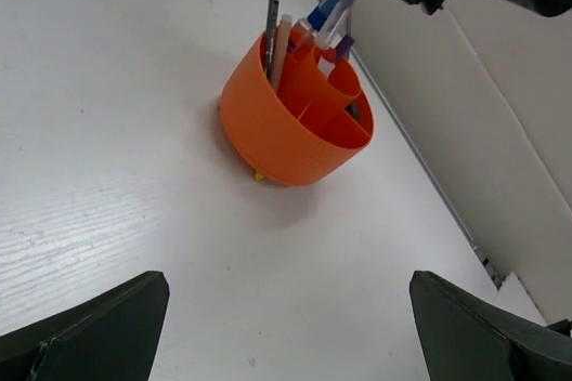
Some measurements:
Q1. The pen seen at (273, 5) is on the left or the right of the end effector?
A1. Going by the photo, left.

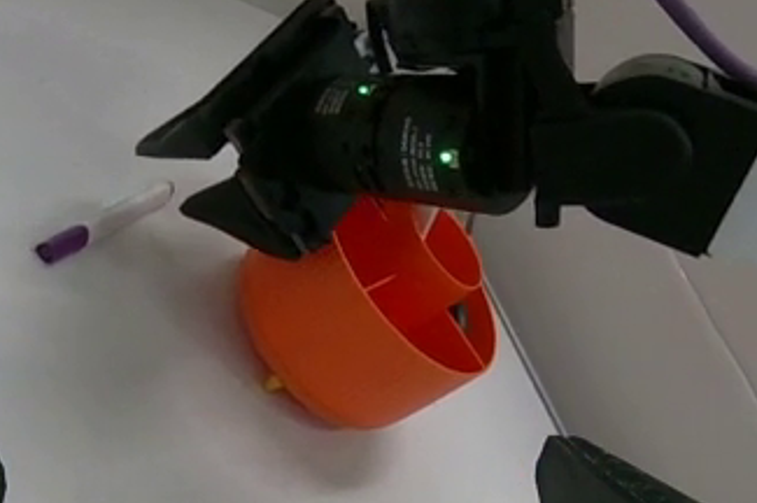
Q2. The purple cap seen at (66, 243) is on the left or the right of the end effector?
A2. Going by the photo, left.

